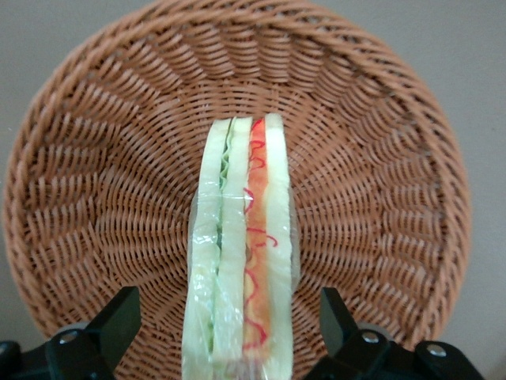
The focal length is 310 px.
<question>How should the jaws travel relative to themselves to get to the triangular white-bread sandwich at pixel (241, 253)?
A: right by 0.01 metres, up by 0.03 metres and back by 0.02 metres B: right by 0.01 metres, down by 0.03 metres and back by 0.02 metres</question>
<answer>A</answer>
